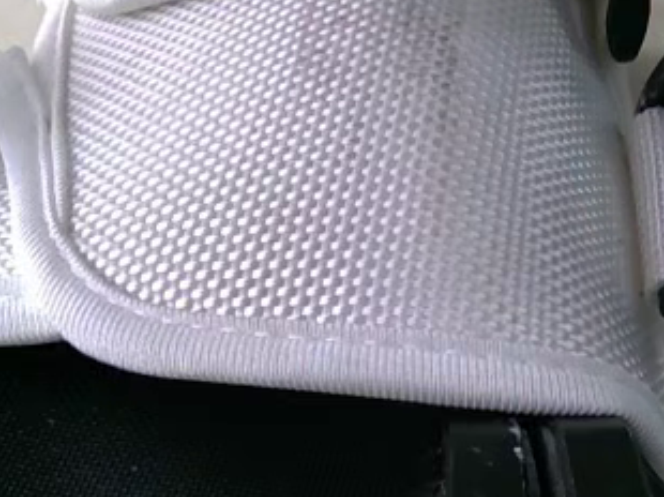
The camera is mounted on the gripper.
Is it the case that pixel <489, 408> lies farther from the camera than pixel <540, 80>? Return JSON.
Answer:
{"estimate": false}
Could you check which is nearer to the camera, pixel <598, 491> or pixel <498, 187>? Return JSON.
Answer:
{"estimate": "pixel <598, 491>"}
8 cm: is pixel <168, 129> farther than that from the camera? Return JSON.
Answer:
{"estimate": true}
need distance pixel <598, 491> to pixel <498, 187>
(in cm) Return JSON.
Answer:
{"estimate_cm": 4.5}
Tell me how far into the scene pixel <538, 307> sits, measured from the camera. (in cm) Return JSON.
Answer:
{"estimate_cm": 9.1}
Estimate depth: pixel <183, 363>. (in cm) Return JSON.
Answer:
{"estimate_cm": 9.2}
Measure pixel <538, 307> to pixel <540, 80>, straight line. (in cm) Return JSON.
Answer:
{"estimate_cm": 3.8}
